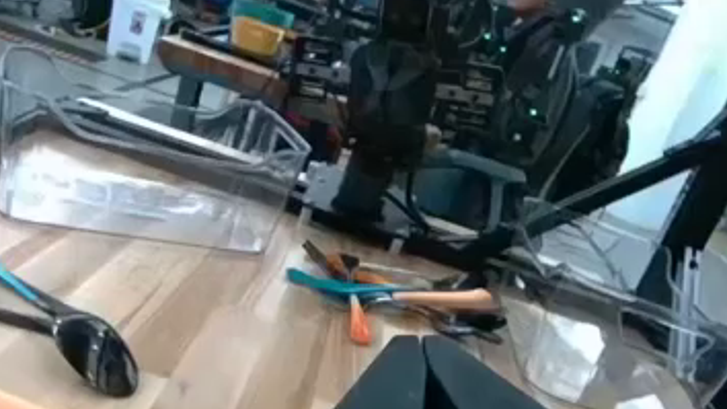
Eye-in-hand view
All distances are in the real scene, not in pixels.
The direct distance between the point at (251,225) and the point at (247,11) works out to 1.742 metres.
In camera coordinates, the point at (247,11) has a depth of 2.256 metres.
The camera sees the point at (103,151) at a depth of 0.753 metres.
As for the point at (436,294) and the point at (132,23), the farther away is the point at (132,23).
The front-to-back separation from the point at (343,352) back to the point at (251,225) is 0.160 metres.
